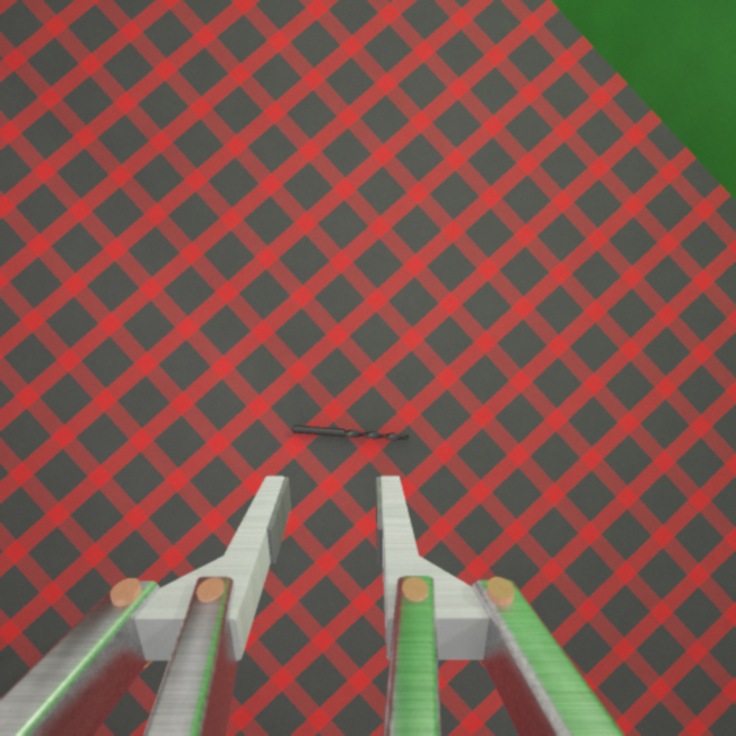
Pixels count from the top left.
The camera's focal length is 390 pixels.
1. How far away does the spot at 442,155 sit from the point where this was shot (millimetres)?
I'd say 251 millimetres.
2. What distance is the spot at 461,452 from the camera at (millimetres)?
The camera is 245 millimetres from the spot at 461,452.
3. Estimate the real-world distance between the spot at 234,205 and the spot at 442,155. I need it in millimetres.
It's about 135 millimetres.
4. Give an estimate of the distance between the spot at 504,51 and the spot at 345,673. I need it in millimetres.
It comes to 402 millimetres.
